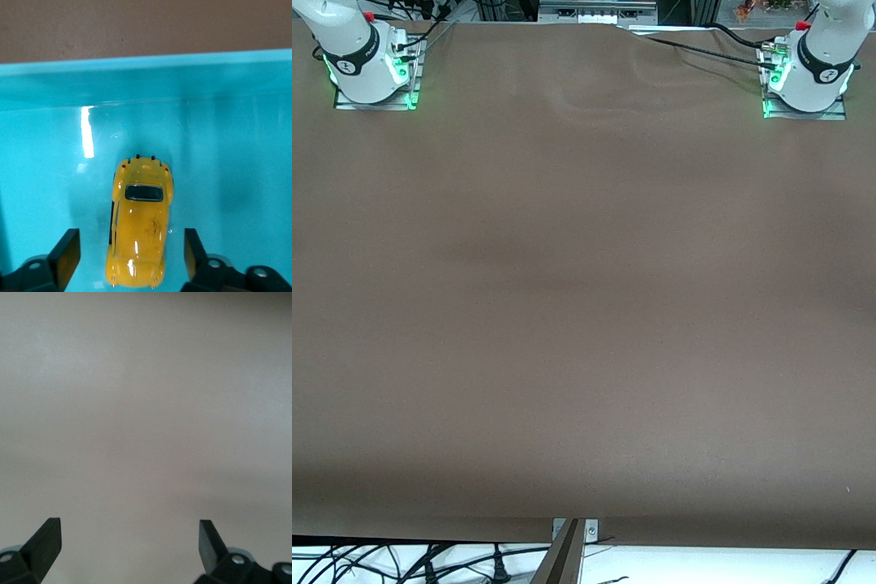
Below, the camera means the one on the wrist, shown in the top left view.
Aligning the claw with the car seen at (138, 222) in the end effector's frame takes 0.005 metres right and 0.016 metres up.
